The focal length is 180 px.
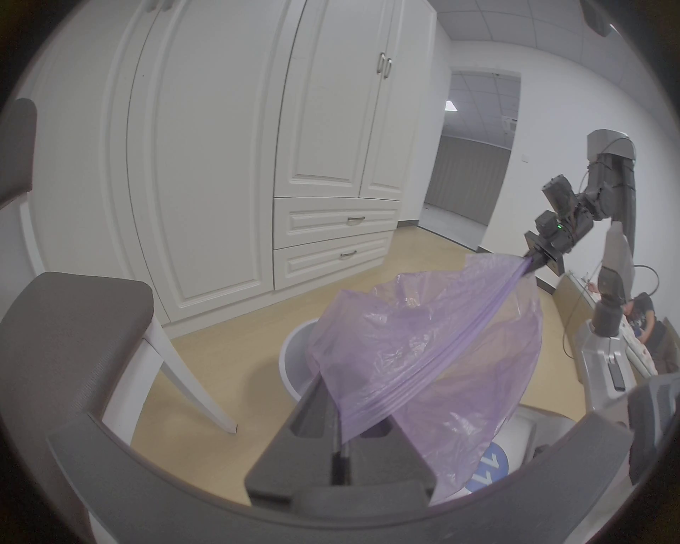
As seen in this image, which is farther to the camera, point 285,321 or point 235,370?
point 285,321

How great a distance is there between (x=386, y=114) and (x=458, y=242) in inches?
85.67

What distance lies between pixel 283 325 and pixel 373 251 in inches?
26.49

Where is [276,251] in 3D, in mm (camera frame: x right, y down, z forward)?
(-228, -73, 643)

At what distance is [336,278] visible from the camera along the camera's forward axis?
0.985 m

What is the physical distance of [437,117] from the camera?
1699 millimetres

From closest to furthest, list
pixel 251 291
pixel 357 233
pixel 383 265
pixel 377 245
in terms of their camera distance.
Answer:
1. pixel 251 291
2. pixel 357 233
3. pixel 377 245
4. pixel 383 265

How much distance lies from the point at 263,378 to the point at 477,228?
6450mm

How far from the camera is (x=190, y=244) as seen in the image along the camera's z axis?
425 mm

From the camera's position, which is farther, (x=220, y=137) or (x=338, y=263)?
(x=338, y=263)

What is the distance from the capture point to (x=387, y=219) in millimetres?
1016

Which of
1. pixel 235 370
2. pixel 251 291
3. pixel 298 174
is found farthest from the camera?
pixel 251 291

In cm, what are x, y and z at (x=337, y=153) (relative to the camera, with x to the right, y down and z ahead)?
(-0.7, -43.9, 60.4)

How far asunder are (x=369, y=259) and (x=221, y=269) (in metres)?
0.803

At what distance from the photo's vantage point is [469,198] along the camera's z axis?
518.4 centimetres

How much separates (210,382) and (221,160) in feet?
2.041

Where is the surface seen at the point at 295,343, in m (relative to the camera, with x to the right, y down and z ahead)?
(-0.095, 0.152, 0.372)

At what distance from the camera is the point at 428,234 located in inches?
91.44

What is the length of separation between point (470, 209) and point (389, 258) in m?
6.006

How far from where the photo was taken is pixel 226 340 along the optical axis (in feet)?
1.841

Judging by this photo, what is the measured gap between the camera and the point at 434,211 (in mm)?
5277

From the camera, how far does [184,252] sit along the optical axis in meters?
0.423

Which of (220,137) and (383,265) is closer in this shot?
(220,137)
